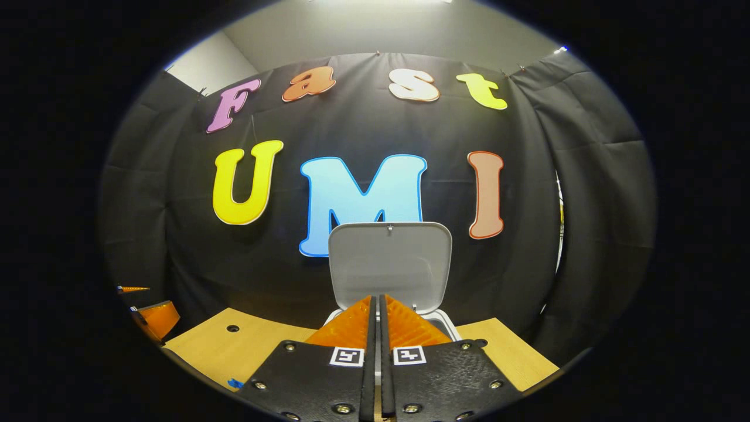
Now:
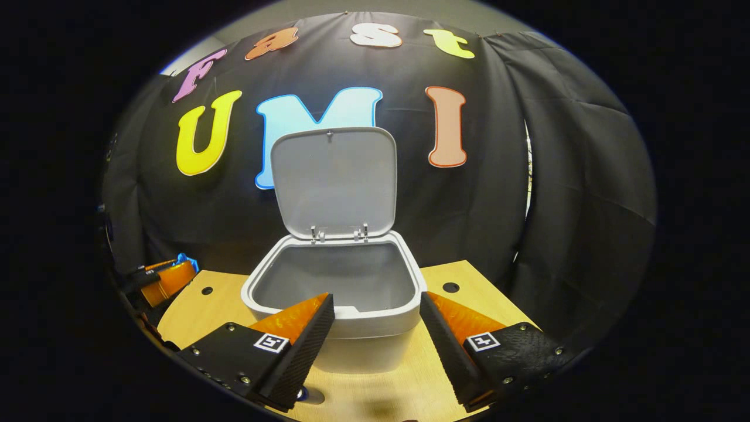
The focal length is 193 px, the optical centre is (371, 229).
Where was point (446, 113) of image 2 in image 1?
[486, 181]
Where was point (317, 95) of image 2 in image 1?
[362, 161]
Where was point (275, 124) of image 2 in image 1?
[321, 190]
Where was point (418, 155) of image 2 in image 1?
[459, 227]
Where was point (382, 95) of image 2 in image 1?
[427, 164]
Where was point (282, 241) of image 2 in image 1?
[333, 314]
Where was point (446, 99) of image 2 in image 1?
[486, 166]
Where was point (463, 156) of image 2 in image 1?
[500, 225]
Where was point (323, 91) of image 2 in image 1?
[368, 156]
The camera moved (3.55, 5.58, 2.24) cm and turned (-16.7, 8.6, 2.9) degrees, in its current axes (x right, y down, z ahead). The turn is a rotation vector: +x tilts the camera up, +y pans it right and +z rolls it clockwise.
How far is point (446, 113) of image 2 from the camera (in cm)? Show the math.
Match in image 1: (486, 181)
Lens distortion: too large to triangulate
Depth by eye ≈ 41.1 cm
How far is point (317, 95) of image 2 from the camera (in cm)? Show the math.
Match in image 1: (362, 161)
Lens distortion: too large to triangulate
Depth by eye ≈ 33.9 cm
